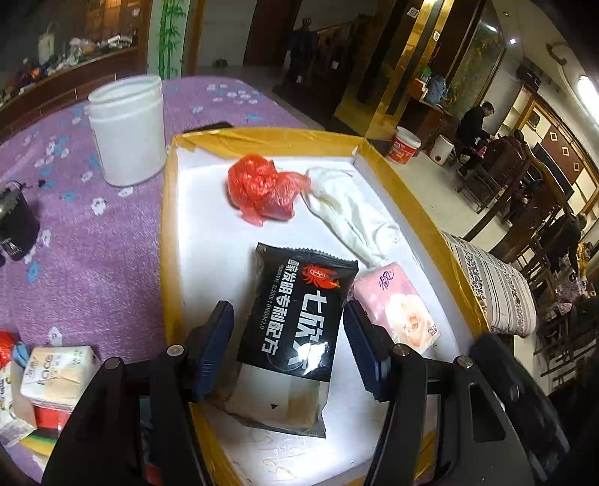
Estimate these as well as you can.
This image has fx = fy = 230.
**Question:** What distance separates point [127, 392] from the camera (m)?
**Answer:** roughly 0.054m

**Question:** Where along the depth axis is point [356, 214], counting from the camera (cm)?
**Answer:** roughly 20.7cm

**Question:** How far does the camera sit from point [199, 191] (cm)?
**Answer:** roughly 20.7cm

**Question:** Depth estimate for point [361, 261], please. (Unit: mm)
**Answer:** roughly 198mm

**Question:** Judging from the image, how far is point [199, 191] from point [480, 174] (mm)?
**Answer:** roughly 3267mm

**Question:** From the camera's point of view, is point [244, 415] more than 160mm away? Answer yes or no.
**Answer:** no

